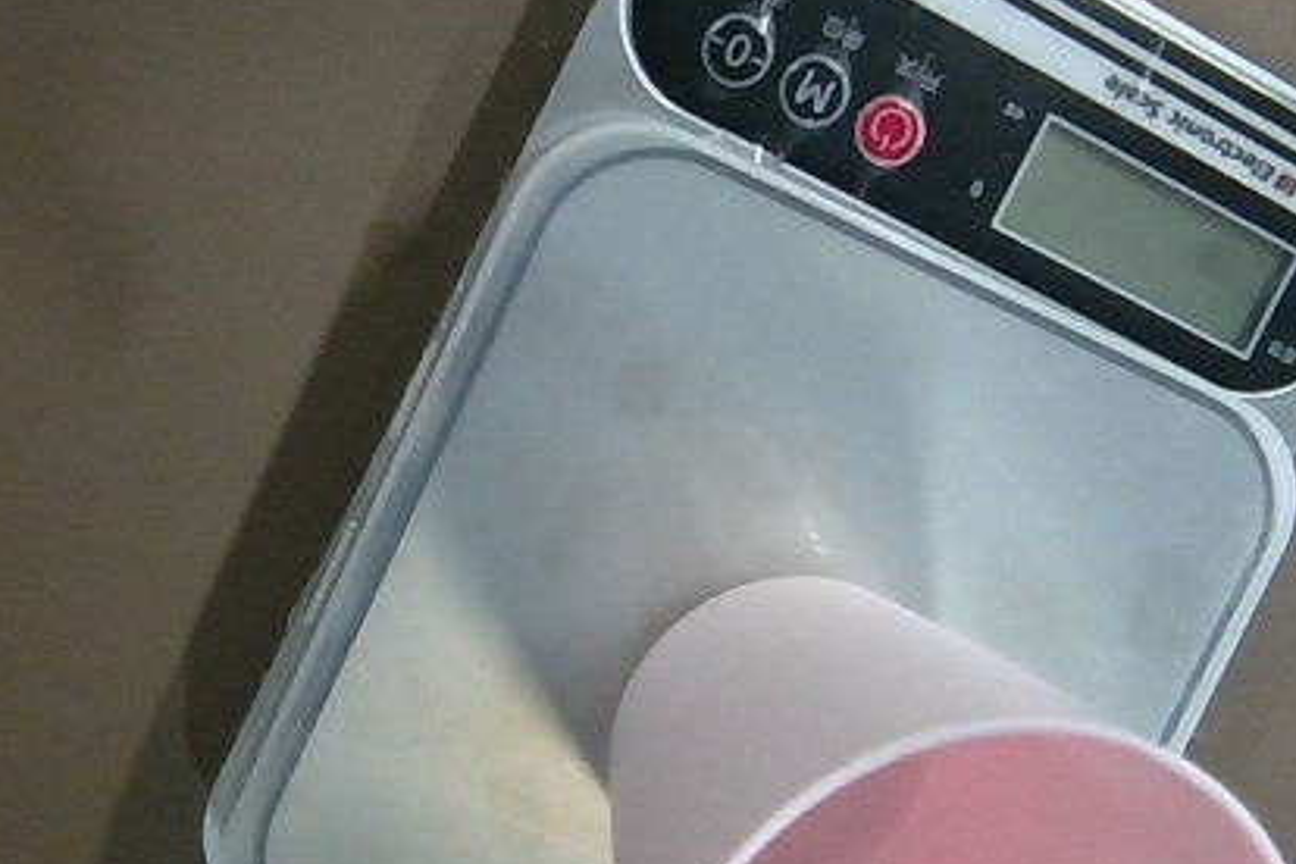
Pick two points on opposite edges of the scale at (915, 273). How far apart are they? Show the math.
Physical span ≈ 14.7 cm
Opposite edges: (437, 337), (1201, 713)
Span in pixels = sqrt((1201 - 437)^2 + (713 - 337)^2) = 852 px
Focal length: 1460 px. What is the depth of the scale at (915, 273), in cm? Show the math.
Distance from the camera = focal length * physical span / span in pixels = 1460 * 14.7 / 852 = 25.2 cm
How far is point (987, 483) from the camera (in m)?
0.239
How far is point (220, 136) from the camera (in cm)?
24.5
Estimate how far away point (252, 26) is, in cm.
24.3
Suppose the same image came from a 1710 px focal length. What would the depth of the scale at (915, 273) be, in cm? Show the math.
Distance from the camera = focal length * physical span / span in pixels = 1710 * 14.7 / 852 = 29.5 cm
